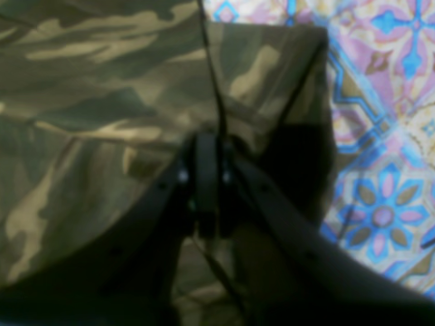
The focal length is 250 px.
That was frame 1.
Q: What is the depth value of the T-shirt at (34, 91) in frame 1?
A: Roughly 143 millimeters from the viewpoint.
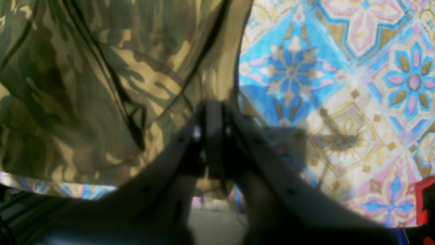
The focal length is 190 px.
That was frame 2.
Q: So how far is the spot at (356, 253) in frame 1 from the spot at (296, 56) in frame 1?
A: roughly 152 millimeters
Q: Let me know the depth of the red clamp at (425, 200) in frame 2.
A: I'd say 192 millimeters.
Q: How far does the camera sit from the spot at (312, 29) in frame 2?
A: I'd say 178 millimeters.
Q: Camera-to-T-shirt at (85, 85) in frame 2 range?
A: Close to 168 millimeters.
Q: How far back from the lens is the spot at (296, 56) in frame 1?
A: I'd say 148 millimeters.
